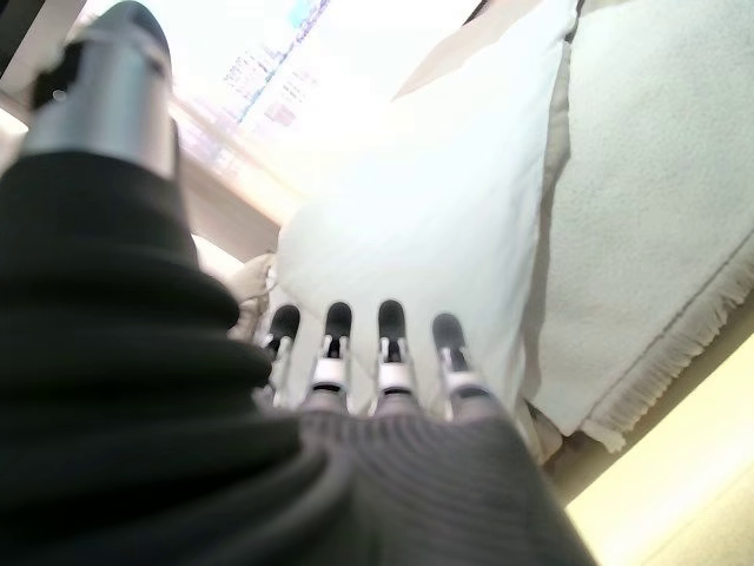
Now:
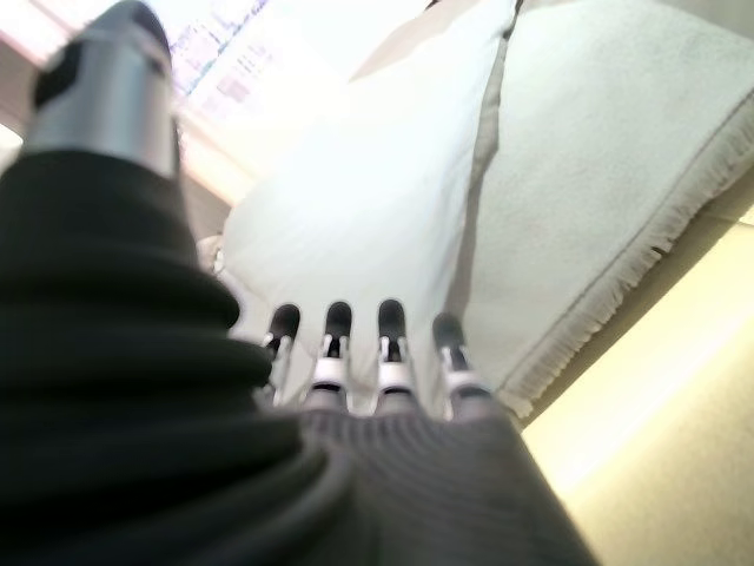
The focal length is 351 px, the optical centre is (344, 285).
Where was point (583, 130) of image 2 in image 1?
[669, 131]
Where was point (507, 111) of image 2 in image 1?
[577, 116]
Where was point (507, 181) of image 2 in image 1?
[582, 189]
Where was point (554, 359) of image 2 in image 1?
[648, 386]
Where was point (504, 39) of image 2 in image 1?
[567, 42]
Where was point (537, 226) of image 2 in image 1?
[622, 238]
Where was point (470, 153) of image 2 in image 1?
[541, 161]
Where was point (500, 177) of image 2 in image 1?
[574, 186]
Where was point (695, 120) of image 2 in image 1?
out of view
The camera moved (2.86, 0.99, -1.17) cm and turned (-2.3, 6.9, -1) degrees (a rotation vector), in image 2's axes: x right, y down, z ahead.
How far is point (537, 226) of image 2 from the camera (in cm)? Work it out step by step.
Match in image 1: (622, 238)
Lens distortion: small
Corrected for the turn = (622, 238) rotated by (2.3, -6.9, 1) degrees = (561, 232)
Parallax in x = 561 − 537 = 24 px
Pixels from centre = 561 − 344 = 217 px
Depth = (focal length × move right − pixels from centre × move ahead) ÷ parallax = (351 × 2.86 − 217 × (-1.17)) ÷ 24 = (1003.86 − (-253.89)) ÷ 24 = 1257.75 ÷ 24 = 52.4 cm
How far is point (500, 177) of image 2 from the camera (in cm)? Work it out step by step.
Match in image 1: (574, 186)
Lens distortion: small
Corrected for the turn = (574, 186) rotated by (2.3, -6.9, 1) degrees = (522, 181)
Parallax in x = 522 − 500 = 22 px
Pixels from centre = 522 − 344 = 178 px
Depth = (focal length × move right − pixels from centre × move ahead) ÷ parallax = (351 × 2.86 − 178 × (-1.17)) ÷ 22 = (1003.86 − (-208.26)) ÷ 22 = 1212.12 ÷ 22 = 55.1 cm
